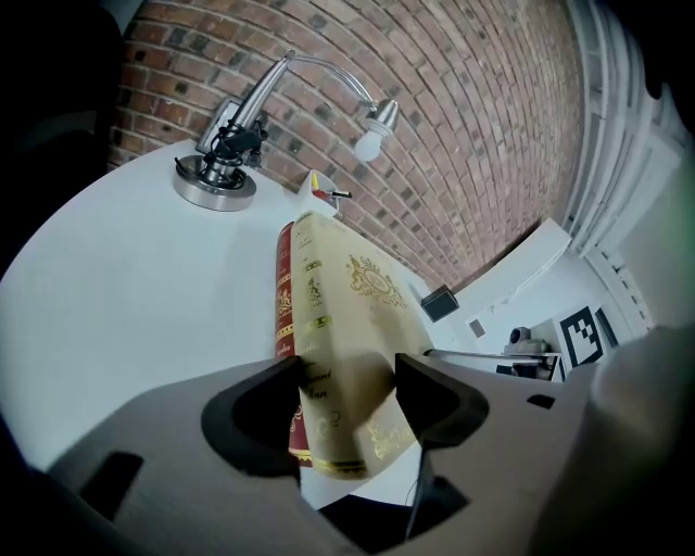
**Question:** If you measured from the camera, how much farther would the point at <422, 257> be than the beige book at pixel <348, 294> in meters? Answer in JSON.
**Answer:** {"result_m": 0.744}

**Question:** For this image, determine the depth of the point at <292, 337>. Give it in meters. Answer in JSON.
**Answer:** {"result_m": 0.122}

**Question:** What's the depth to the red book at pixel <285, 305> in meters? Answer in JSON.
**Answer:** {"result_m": 0.142}

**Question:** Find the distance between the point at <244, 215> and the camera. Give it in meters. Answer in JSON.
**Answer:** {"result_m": 0.239}

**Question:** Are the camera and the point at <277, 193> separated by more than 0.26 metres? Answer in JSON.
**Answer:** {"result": true}

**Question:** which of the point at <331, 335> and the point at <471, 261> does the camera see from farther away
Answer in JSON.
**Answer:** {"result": "point at <471, 261>"}

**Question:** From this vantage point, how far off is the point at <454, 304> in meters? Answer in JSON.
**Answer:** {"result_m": 0.524}

